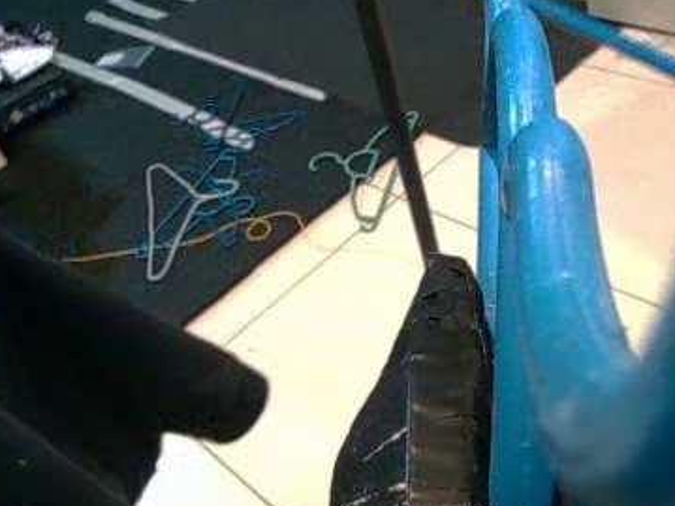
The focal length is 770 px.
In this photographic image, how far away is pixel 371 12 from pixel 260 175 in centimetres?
90.2

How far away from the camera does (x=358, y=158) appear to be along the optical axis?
1.375m

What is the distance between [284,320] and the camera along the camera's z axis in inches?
44.58

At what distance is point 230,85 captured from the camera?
65.40 inches

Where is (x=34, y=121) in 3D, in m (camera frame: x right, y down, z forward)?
(-0.668, -0.294, 1.727)

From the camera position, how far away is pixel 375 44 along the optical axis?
0.537m

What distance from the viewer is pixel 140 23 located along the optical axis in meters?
2.002

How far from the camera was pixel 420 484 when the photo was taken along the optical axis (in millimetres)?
66

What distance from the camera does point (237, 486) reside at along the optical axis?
3.161 feet

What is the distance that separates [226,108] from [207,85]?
0.409 feet

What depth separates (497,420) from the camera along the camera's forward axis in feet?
0.219

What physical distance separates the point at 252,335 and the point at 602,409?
3.534 feet

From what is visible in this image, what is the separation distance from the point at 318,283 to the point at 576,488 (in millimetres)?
1107

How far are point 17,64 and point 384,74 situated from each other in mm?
1442

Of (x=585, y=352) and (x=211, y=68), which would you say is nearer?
(x=585, y=352)

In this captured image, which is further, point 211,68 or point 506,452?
point 211,68

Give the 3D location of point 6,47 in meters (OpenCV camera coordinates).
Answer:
(-0.802, -0.500, 1.885)

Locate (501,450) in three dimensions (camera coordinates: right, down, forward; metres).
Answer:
(0.014, 0.017, 0.066)

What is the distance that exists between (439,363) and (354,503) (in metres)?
0.016

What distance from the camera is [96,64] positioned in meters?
1.875
